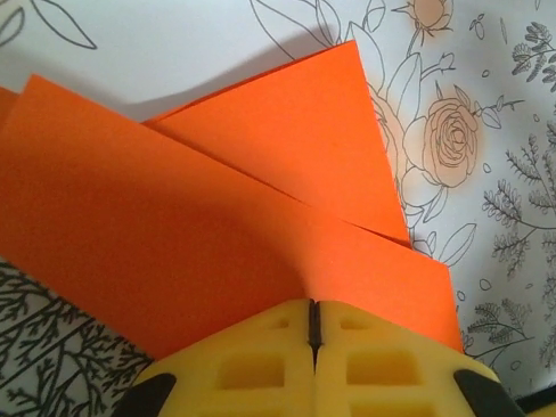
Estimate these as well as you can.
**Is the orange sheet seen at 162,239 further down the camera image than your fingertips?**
no

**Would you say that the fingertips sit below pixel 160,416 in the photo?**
no

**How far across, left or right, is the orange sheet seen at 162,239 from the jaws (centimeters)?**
2.4 cm to the left

